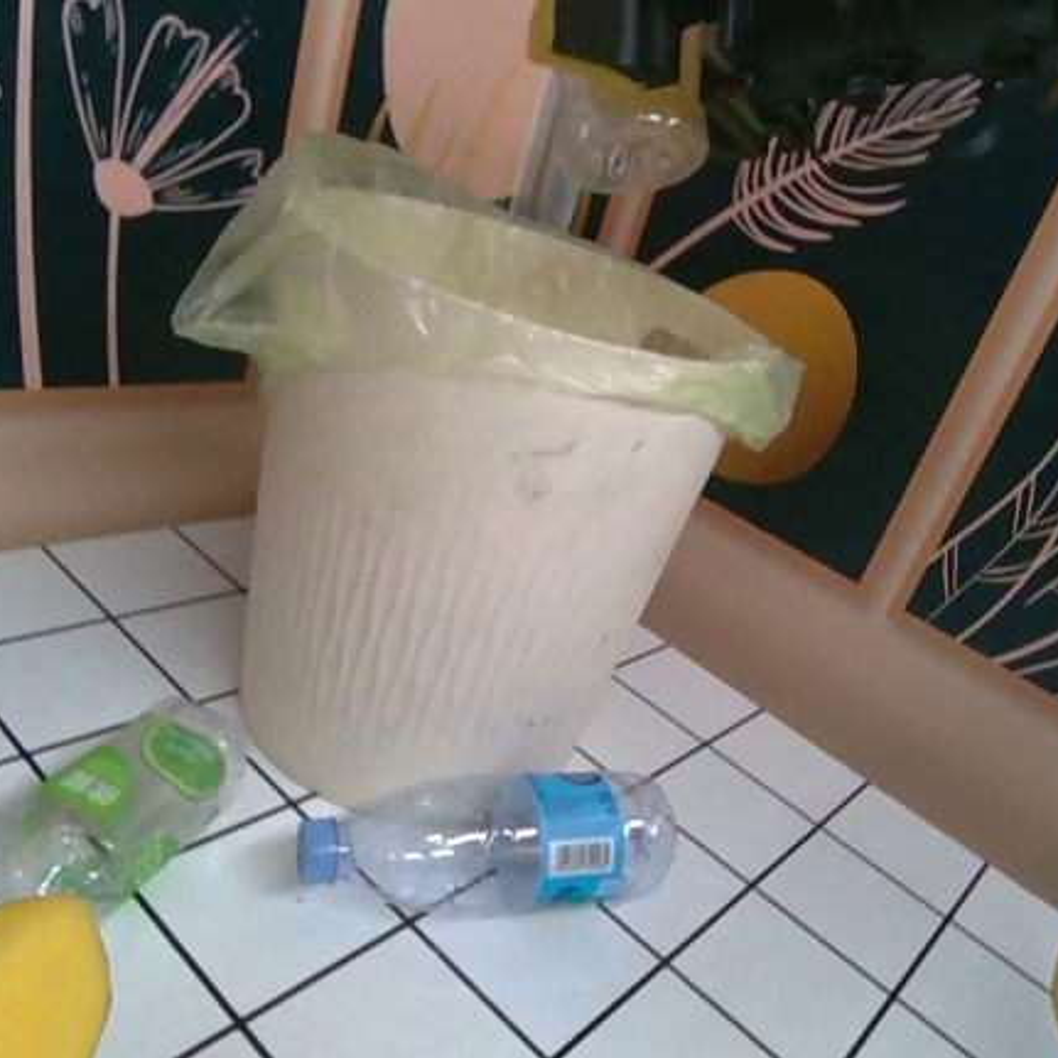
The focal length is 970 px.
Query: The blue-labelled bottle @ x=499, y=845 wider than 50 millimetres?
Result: yes
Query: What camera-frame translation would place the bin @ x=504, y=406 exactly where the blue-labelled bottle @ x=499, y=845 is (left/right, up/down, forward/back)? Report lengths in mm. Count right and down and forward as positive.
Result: (-7, 208, 69)
